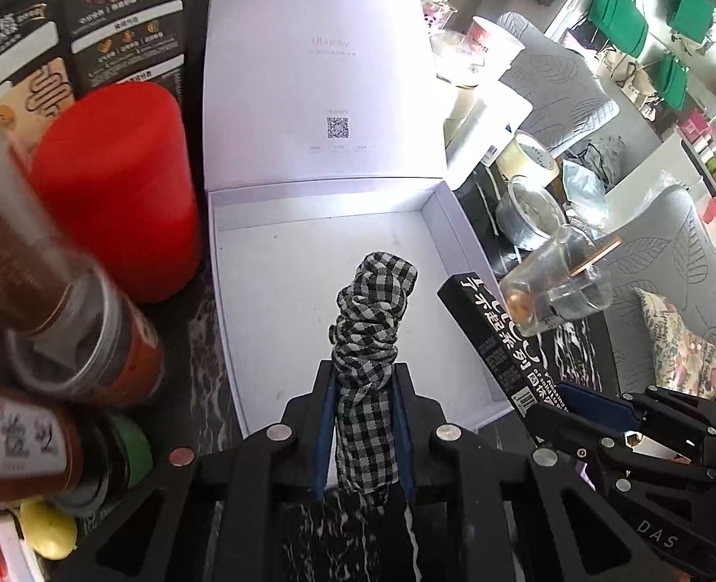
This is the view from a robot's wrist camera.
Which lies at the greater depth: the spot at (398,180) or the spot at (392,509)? the spot at (398,180)
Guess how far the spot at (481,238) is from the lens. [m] 0.363 metres
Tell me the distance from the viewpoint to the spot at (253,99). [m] 0.216 metres
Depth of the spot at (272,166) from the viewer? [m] 0.234 metres
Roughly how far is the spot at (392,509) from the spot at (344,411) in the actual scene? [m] 0.176 metres
